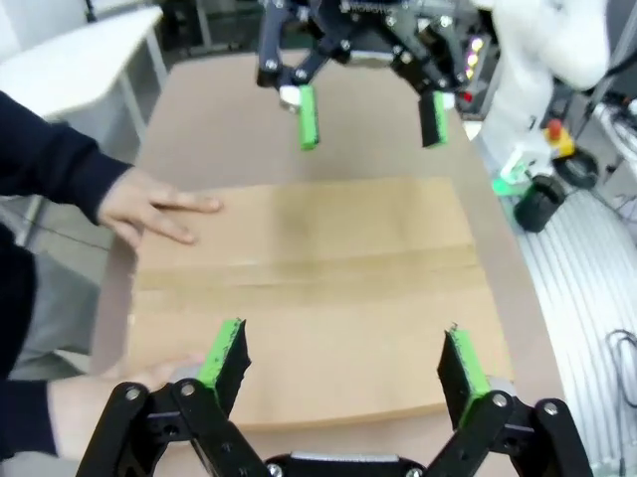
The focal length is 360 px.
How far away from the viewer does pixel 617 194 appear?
0.721 meters

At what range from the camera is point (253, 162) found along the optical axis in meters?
0.556

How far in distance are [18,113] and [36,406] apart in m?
0.335

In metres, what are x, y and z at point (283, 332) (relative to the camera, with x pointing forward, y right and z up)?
(0.309, -0.031, -0.078)

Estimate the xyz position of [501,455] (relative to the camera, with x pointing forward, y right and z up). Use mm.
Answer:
(324, 208, -242)

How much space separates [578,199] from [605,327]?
0.336 m

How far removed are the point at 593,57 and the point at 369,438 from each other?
2.006 ft

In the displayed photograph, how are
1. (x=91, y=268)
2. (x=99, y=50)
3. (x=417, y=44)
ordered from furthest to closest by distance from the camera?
(x=91, y=268) → (x=99, y=50) → (x=417, y=44)

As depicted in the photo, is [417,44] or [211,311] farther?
[211,311]

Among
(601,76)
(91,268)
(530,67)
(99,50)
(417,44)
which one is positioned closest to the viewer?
(417,44)

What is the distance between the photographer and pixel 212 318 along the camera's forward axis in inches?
12.40

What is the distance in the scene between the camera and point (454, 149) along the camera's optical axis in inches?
22.83

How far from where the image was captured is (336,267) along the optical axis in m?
0.344

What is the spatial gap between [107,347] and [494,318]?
1.465 feet

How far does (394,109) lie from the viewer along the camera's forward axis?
0.632 m

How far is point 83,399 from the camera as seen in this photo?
24.9 cm

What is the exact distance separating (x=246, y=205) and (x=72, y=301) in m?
0.474

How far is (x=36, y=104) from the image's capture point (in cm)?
71.6

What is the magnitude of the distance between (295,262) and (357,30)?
0.216 m

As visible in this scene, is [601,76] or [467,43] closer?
[601,76]

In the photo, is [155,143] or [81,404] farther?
[155,143]

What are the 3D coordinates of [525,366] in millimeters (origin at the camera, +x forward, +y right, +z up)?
(381, 257, -153)

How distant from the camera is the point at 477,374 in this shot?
11.0cm
